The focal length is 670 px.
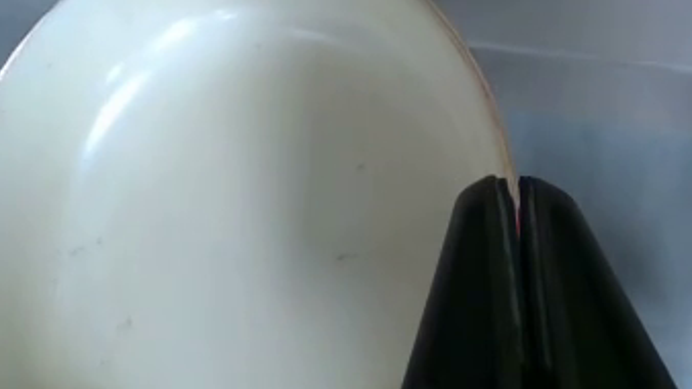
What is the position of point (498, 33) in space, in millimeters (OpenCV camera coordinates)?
(124, -130, 532)

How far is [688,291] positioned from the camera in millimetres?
810

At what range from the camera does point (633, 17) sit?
1.616 ft

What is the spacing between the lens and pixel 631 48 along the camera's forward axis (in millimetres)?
492

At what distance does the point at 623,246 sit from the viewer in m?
0.84

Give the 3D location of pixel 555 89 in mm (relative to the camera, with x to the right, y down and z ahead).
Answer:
(254, -128, 783)

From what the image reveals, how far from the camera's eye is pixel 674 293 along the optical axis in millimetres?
818

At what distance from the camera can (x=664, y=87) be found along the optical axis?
2.397ft

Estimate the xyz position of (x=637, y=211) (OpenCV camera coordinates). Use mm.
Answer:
(383, 22, 831)

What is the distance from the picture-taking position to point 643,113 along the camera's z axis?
74.7 centimetres

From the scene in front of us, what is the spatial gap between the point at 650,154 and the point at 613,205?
0.08 m

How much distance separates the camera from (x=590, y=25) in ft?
1.65

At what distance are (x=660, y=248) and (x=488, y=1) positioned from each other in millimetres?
473

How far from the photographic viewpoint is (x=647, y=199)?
82.5 cm
